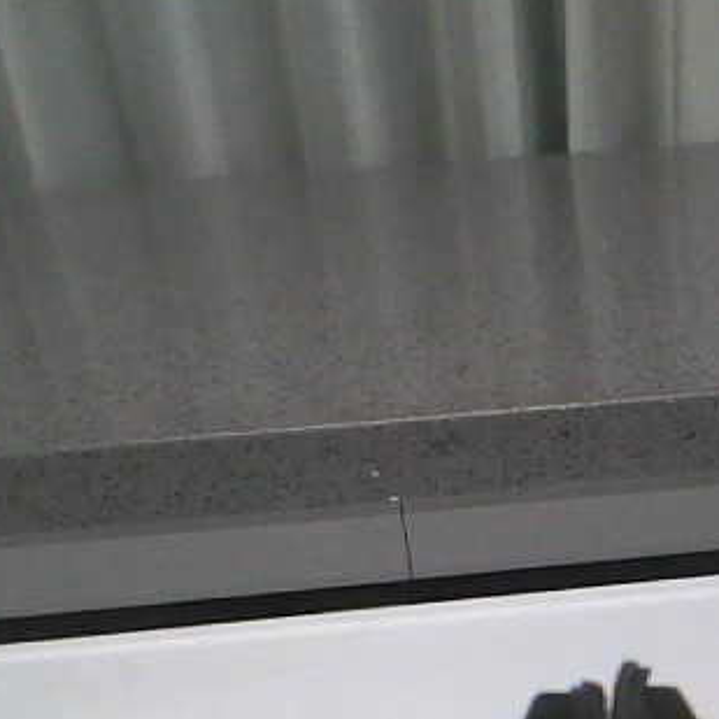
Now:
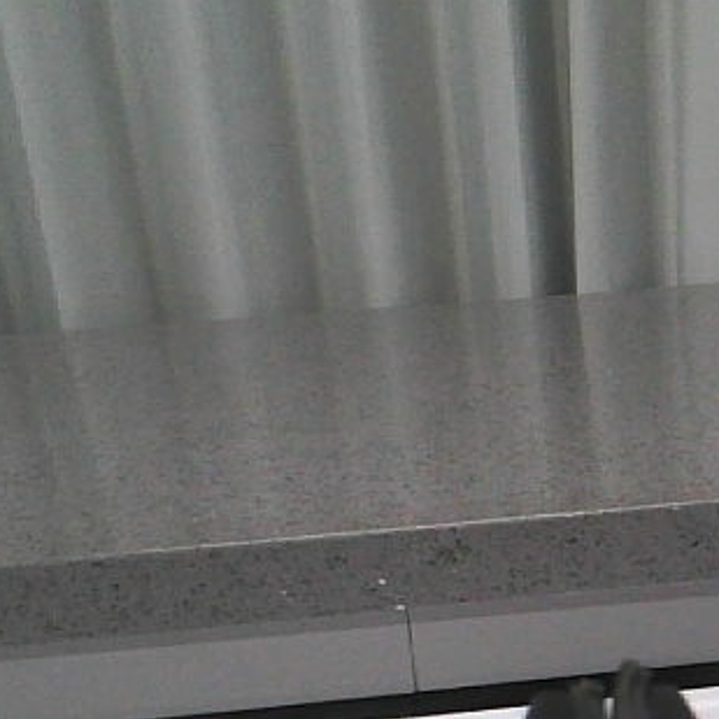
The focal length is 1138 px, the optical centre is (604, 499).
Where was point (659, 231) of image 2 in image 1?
[656, 85]
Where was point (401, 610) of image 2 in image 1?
[395, 501]
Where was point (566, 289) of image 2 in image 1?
[559, 147]
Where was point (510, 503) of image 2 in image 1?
[503, 393]
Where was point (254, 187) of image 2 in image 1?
[229, 35]
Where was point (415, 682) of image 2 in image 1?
[410, 570]
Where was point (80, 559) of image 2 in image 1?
[68, 450]
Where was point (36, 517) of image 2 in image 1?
[21, 402]
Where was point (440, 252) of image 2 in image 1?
[427, 106]
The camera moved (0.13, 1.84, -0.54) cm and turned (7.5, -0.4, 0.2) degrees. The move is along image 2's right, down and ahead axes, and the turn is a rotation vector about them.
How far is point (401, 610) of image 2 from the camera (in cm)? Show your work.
In image 1: (395, 501)
Lens distortion: small
Corrected for the turn = (395, 501) rotated by (-7.5, 0.4, -0.2) degrees = (402, 651)
Disparity in y = 651 - 610 = 41 px
Pixels from centre = 651 - 499 = 152 px
Depth = (focal length * move down - pixels from centre * move ahead) / disparity = (1138 * 1.84 - 152 * (-0.54)) / 41 = (2093.92 - (-82.08)) / 41 = 2176 / 41 = 53.1 cm
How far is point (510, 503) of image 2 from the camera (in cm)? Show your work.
In image 1: (503, 393)
Lens distortion: small
Corrected for the turn = (503, 393) rotated by (-7.5, 0.4, -0.2) degrees = (511, 543)
Disparity in y = 543 - 503 = 40 px
Pixels from centre = 543 - 499 = 44 px
Depth = (focal length * move down - pixels from centre * move ahead) / disparity = (1138 * 1.84 - 44 * (-0.54)) / 40 = (2093.92 - (-23.76)) / 40 = 2117.68 / 40 = 52.9 cm
